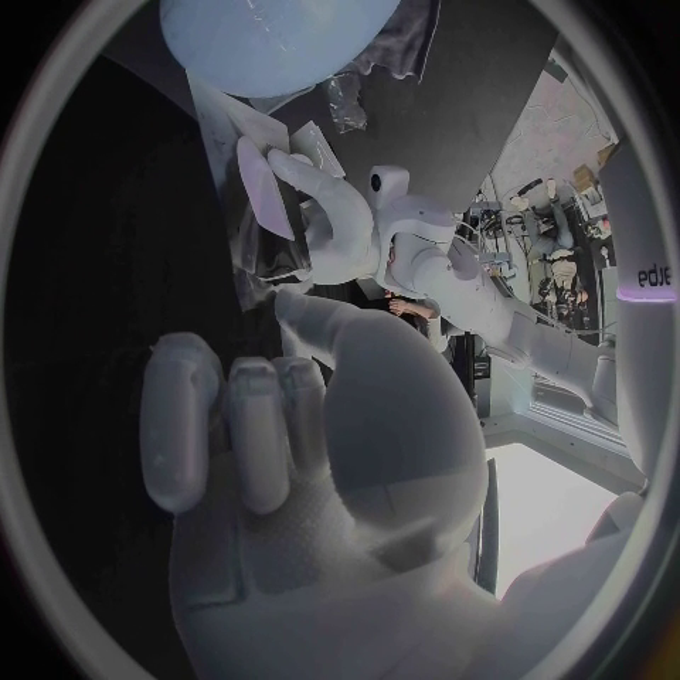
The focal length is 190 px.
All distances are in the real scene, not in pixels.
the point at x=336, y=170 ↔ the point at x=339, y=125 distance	3.6 inches
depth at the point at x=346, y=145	12.5 inches
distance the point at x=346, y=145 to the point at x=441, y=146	8.4 inches
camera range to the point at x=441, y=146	11.8 inches
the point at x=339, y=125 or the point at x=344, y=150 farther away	the point at x=344, y=150
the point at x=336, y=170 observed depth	14.1 inches
